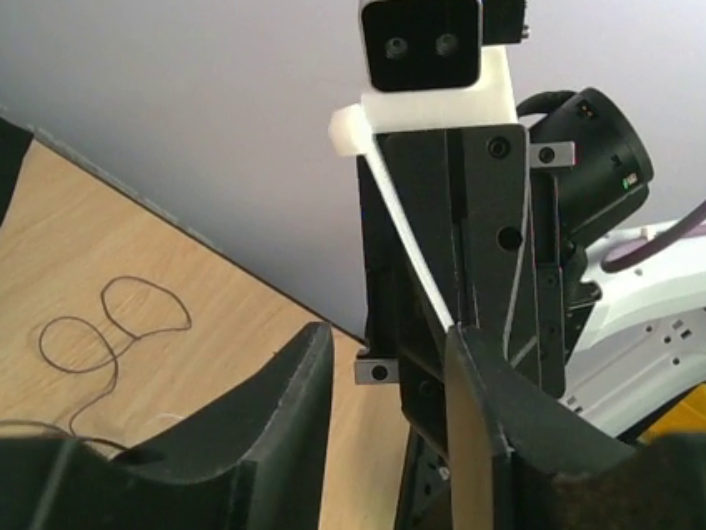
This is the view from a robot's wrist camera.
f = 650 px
Check which of the spot at pixel 492,210 and the spot at pixel 700,164 is farther from the camera.
Answer: the spot at pixel 700,164
Could you estimate how far the spot at pixel 313,72 is from the camera, in cm? No need to be exact.
Answer: 77 cm
Distance of the spot at pixel 135,200 from the lens, in cm? No need to be exact.
Answer: 81 cm
Looking at this photo, what's the depth of the spot at pixel 210,169, in cm? No need to be exact.
Answer: 84 cm
Guess how far the spot at pixel 698,80 is from the lens. In cm, please. No need to be exact.
Answer: 69 cm
